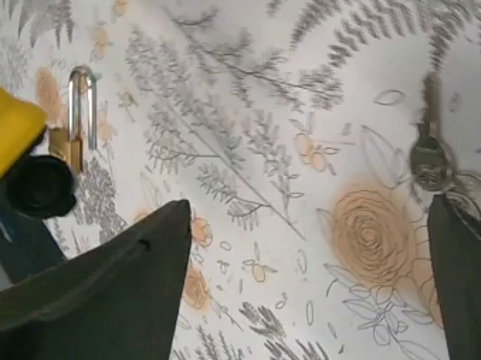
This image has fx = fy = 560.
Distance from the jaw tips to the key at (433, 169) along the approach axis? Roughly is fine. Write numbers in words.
four centimetres
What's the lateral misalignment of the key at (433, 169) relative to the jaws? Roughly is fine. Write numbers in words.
four centimetres to the right
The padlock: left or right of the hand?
left
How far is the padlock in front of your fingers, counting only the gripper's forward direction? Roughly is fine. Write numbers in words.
sixteen centimetres
